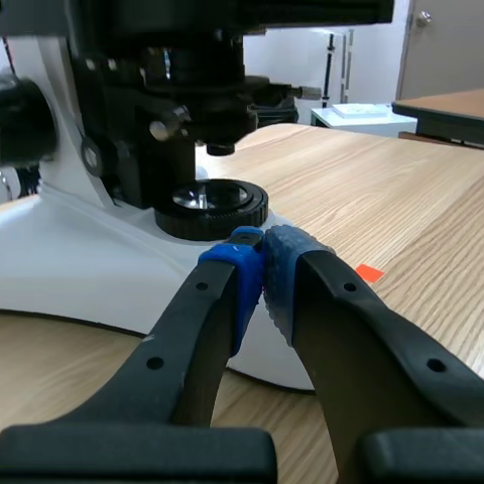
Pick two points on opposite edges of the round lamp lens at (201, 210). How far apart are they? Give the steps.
Physical span: about 6.0 cm
Opposite edges: (155, 210), (267, 210)
Apparent span = 267 - 155 = 112 px
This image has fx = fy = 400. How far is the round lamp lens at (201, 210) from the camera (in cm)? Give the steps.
Depth = focal length * physical span / apparent span = 400 * 6.0 / 112 = 21.4 cm
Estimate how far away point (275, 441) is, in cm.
18.3
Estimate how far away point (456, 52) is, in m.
2.424
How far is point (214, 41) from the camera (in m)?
0.171
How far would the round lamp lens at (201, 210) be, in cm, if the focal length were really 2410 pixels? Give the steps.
Depth = focal length * physical span / apparent span = 2410 * 6.0 / 112 = 129.1 cm
